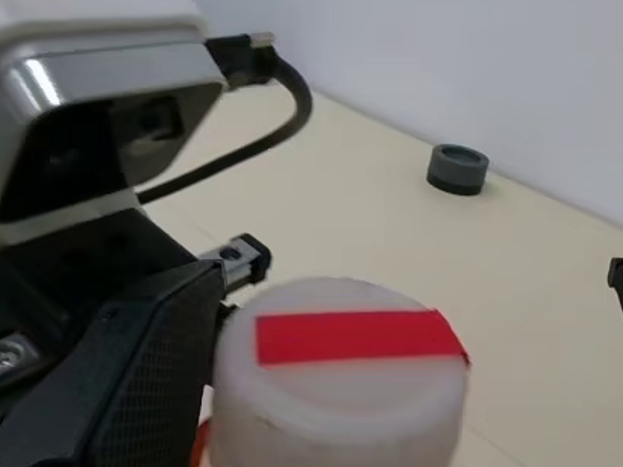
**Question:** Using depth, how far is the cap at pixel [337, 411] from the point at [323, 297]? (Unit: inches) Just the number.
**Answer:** 1.0

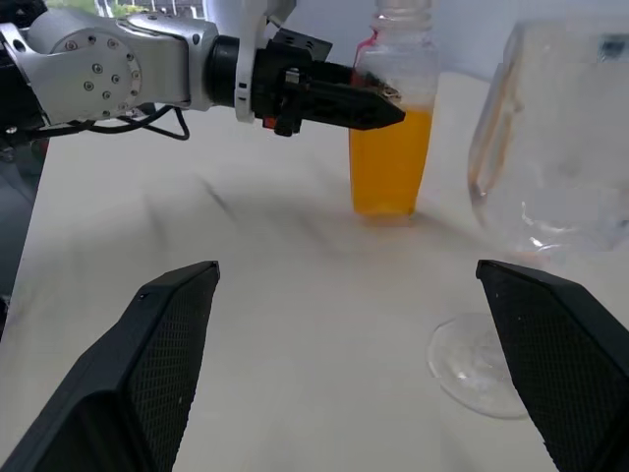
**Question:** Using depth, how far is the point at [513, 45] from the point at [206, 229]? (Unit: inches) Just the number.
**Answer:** 9.9

